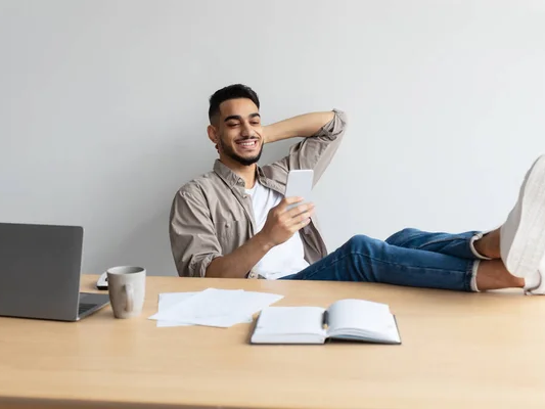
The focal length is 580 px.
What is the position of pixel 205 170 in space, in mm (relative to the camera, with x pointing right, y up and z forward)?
(-279, 142, 2391)

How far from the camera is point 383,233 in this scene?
2.36 meters

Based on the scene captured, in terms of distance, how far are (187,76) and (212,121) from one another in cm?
26

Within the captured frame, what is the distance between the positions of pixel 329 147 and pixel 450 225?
58 centimetres

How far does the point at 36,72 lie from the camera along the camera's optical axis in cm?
241

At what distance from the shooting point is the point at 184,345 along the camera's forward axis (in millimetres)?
968

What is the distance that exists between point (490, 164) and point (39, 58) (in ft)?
6.18

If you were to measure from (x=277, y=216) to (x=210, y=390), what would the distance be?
0.90m

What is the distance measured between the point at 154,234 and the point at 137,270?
1.28 m

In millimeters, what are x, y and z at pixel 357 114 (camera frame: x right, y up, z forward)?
(340, 362, 2308)

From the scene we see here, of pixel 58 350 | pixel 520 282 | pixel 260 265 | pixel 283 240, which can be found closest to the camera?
pixel 58 350

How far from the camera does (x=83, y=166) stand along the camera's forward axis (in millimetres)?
2436

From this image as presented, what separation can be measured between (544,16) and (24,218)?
2.27 meters

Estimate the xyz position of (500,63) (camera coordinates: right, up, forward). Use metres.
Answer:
(0.88, 0.54, 2.22)

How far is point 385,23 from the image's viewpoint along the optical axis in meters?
2.24

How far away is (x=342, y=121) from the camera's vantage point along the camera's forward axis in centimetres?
224

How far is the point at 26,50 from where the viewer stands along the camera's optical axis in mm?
2407

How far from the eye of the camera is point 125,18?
2.34 metres

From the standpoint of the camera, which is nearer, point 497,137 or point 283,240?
point 283,240

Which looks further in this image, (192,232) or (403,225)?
(403,225)

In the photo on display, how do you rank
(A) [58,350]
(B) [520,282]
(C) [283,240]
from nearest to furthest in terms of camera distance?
(A) [58,350] → (B) [520,282] → (C) [283,240]

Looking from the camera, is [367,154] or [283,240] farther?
[367,154]

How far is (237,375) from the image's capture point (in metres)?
0.83
